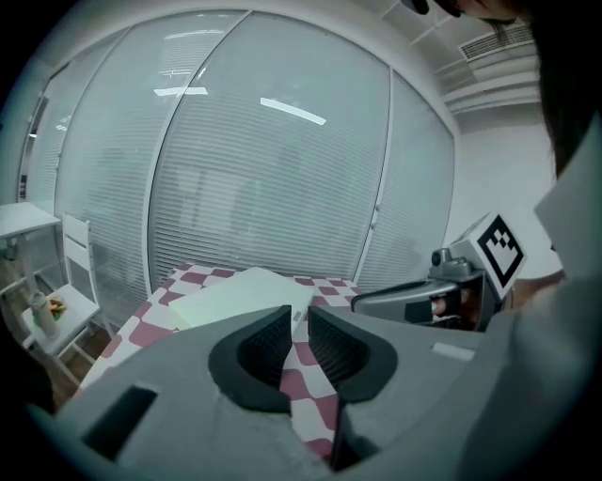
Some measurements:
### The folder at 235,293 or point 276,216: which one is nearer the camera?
folder at 235,293

